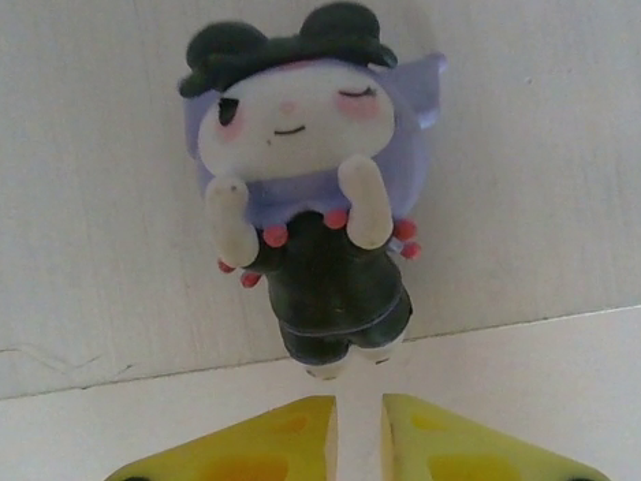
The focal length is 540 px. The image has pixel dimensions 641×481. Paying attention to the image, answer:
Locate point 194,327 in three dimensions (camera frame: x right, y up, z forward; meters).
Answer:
(-0.040, -0.028, 0.176)

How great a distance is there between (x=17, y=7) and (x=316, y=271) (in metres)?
0.151

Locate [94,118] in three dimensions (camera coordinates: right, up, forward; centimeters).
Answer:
(-7.3, 4.0, 17.8)

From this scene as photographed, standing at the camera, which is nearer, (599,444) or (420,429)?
(420,429)

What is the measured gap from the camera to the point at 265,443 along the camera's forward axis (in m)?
0.074

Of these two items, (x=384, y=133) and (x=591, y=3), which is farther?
(x=591, y=3)

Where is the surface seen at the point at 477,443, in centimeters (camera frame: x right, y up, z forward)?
(2.1, -2.8, 7.2)

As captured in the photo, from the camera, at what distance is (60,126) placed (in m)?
0.180

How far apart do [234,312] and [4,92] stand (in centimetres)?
10.6

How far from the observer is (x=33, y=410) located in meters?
0.183

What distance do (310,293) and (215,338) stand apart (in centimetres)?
8.0

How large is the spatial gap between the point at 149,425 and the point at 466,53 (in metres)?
0.156

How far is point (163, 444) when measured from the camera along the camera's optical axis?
0.178 m

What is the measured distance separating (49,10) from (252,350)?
13.0cm

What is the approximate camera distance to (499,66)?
0.163 meters

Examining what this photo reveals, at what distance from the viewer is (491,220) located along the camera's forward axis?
0.541 ft

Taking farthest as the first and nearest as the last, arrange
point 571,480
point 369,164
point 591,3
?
point 591,3 > point 369,164 > point 571,480

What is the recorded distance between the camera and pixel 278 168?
0.097 metres

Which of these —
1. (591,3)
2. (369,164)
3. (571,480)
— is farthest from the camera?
(591,3)

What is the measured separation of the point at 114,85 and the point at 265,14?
5.5 cm

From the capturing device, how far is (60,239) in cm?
18.1

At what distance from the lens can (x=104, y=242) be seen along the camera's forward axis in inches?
7.05

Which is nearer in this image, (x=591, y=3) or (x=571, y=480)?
(x=571, y=480)
